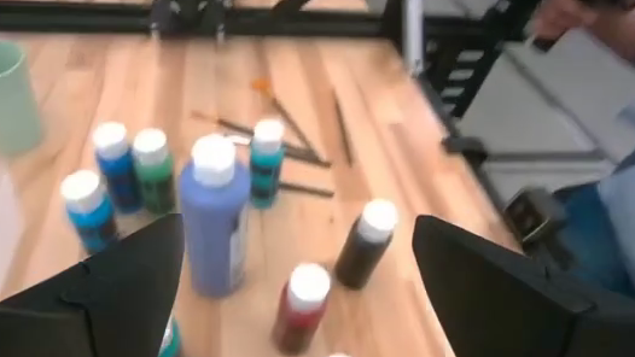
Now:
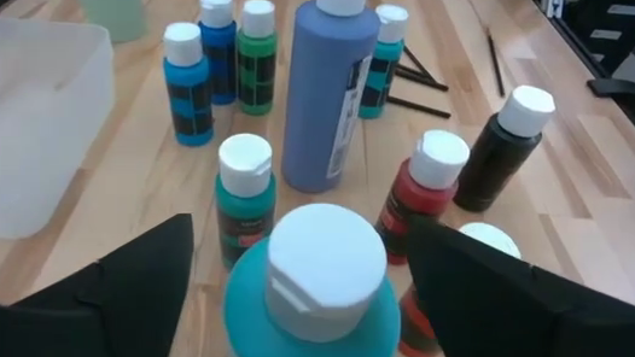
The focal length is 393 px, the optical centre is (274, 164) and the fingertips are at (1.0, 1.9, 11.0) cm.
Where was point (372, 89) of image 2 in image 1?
[262, 190]
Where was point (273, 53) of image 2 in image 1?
[170, 174]
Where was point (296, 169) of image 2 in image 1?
[204, 284]
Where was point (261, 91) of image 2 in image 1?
[164, 203]
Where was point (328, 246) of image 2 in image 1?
out of view
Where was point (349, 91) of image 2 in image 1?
[234, 232]
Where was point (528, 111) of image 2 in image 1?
[375, 229]
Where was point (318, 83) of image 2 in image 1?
[208, 233]
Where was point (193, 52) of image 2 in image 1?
[94, 200]
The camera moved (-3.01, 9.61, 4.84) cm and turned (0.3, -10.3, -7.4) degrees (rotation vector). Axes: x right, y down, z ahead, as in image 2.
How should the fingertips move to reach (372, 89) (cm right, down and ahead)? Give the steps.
In image 1: (262, 190)
Lens distortion: small
Corrected for the turn = (262, 190) rotated by (-0.3, 10.3, 7.4) degrees = (329, 195)
Parallax in y = 195 - 89 = 106 px
Pixels from centre = 195 - 164 = 31 px
Depth = (focal length * move down - pixels from centre * move ahead) / parallax = (393 * 9.61 - 31 * 4.84) / 106 = (3776.73 - 150.04) / 106 = 3626.69 / 106 = 34.2 cm
Right of the camera = (x - centre x) * depth / focal length = (372 - 274) * 34.2 / 393 = 8.5 cm
Down from the camera = (y - centre y) * depth / focal length = (89 - 164) * 34.2 / 393 = -6.5 cm
From the fingertips = (right, down, depth) - fingertips = (8.5, -6.5, 34.2) - (1.0, 1.9, 11.0) = (7.5, -8.4, 23.2) cm
Would the fingertips close on that exact spot? no
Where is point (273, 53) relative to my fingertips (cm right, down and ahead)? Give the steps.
In image 1: (170, 174)
Lens distortion: small
Corrected for the turn = (170, 174) rotated by (-0.3, 10.3, 7.4) degrees = (242, 167)
Parallax in y = 167 - 53 = 114 px
Pixels from centre = 167 - 164 = 3 px
Depth = (focal length * move down - pixels from centre * move ahead) / parallax = (393 * 9.61 - 3 * 4.84) / 114 = (3776.73 - 14.52) / 114 = 3762.21 / 114 = 33.0 cm
Right of the camera = (x - centre x) * depth / focal length = (273 - 274) * 33.0 / 393 = -0.1 cm
Down from the camera = (y - centre y) * depth / focal length = (53 - 164) * 33.0 / 393 = -9.3 cm
From the fingertips = (right, down, depth) - fingertips = (-0.1, -9.3, 33.0) - (1.0, 1.9, 11.0) = (-1.1, -11.2, 22.0) cm
Would the fingertips close on that exact spot? no
